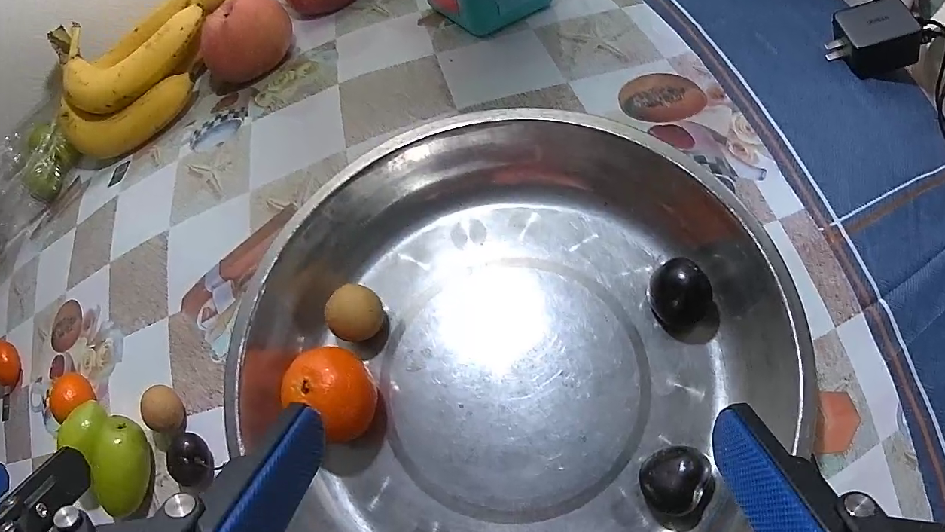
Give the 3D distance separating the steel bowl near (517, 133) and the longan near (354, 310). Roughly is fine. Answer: Roughly 0.11 metres.
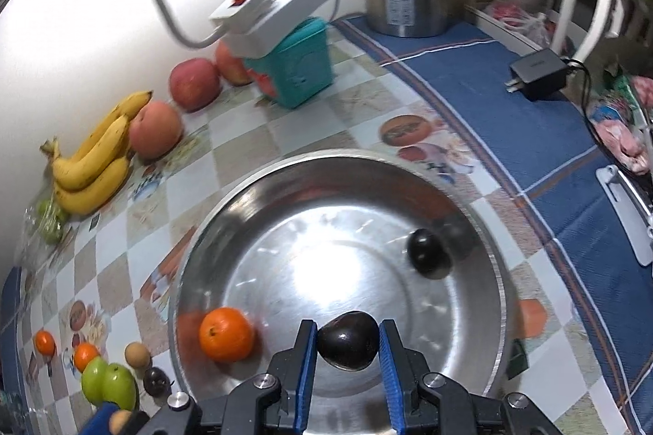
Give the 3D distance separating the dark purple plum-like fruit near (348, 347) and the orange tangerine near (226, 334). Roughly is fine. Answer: Roughly 0.10 metres.
